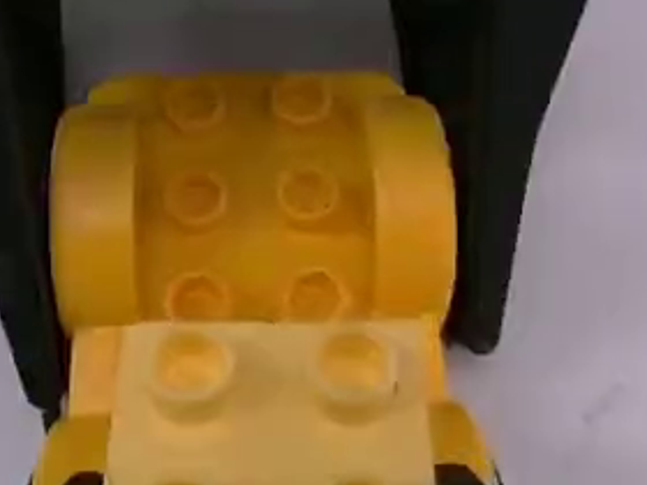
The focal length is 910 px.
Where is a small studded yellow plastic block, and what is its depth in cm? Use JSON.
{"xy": [218, 195], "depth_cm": 13.0}
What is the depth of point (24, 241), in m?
0.117
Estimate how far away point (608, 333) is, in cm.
15.0
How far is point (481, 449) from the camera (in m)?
0.110
